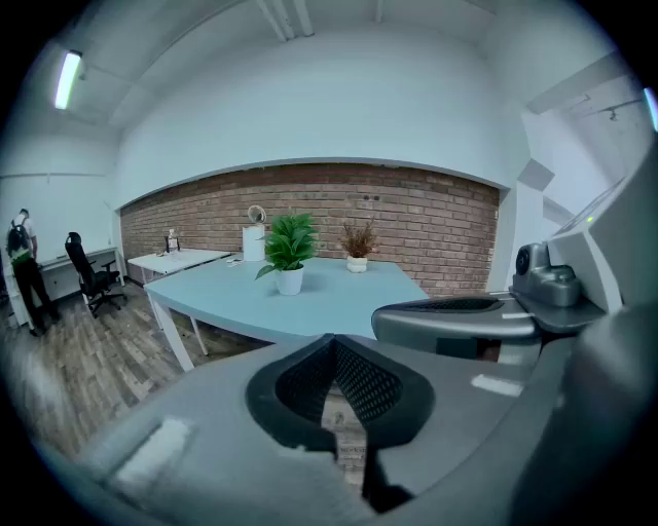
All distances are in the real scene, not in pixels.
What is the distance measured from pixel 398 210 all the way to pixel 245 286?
98.4cm

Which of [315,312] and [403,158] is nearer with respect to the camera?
[315,312]

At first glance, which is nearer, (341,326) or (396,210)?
(341,326)

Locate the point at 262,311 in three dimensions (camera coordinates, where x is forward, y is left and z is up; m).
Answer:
(0.403, 0.189, -0.143)

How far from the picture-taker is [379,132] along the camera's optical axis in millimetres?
744

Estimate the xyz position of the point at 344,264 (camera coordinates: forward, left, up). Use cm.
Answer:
(92.3, -8.8, -2.1)

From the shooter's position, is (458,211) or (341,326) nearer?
(341,326)

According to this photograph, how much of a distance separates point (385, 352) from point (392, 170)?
1.12 meters

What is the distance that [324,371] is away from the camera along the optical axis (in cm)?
8.8

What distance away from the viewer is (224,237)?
1.17 m

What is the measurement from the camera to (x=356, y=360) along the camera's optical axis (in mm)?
78

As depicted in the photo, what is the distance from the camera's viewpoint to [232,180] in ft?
3.46

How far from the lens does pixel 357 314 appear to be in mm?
412

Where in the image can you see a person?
(21, 267)

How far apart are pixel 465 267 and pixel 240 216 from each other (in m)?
1.80

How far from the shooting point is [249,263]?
2.801 feet

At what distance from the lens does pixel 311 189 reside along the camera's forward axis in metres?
1.00

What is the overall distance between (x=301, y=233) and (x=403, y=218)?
2.597 ft
